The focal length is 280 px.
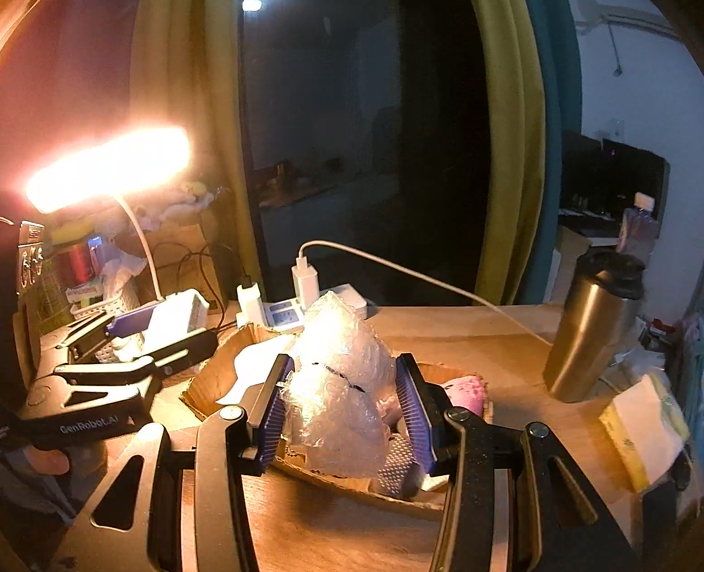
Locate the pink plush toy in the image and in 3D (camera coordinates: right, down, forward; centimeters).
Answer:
[466, 394], at (9.2, 8.6, 19.7)

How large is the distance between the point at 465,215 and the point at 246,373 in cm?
75.2

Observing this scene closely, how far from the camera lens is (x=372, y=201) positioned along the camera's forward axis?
0.719 m

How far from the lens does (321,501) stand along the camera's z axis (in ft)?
0.615

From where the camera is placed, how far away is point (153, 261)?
1.004 ft

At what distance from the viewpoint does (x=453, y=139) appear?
670 mm

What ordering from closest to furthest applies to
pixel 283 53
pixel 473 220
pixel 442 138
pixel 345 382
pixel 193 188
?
pixel 345 382
pixel 193 188
pixel 283 53
pixel 442 138
pixel 473 220

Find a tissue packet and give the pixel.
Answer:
(642, 430)

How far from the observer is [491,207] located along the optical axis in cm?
72.3

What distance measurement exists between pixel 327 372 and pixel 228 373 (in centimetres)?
23.1

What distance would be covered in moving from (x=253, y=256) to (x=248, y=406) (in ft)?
1.538

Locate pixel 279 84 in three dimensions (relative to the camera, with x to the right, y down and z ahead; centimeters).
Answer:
(-17.1, -48.5, 52.4)

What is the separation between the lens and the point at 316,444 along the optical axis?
83 millimetres

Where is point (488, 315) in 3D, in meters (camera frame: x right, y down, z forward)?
(0.217, 0.047, 0.403)

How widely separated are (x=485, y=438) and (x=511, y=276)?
914mm

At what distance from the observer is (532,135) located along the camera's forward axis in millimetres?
607

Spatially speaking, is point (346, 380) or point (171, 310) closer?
point (346, 380)

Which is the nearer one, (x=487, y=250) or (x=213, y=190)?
(x=213, y=190)

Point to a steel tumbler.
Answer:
(592, 326)

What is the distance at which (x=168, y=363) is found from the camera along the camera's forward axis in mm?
117
